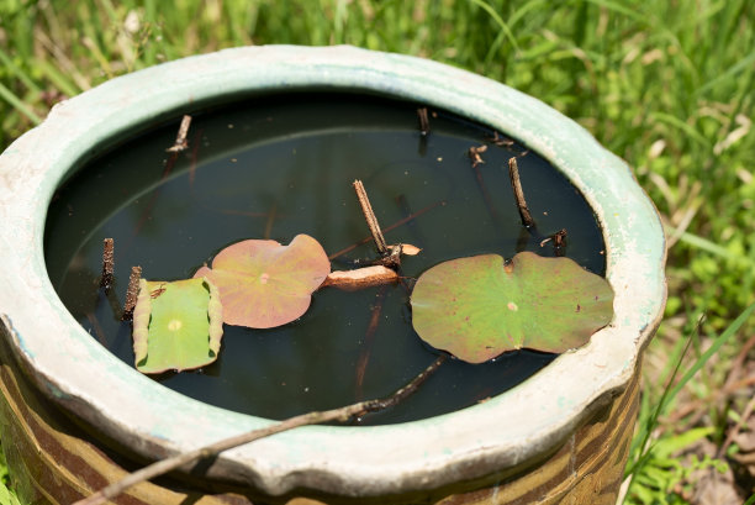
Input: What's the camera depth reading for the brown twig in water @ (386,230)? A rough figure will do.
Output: 100 cm
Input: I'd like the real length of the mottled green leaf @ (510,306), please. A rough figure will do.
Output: 14 cm
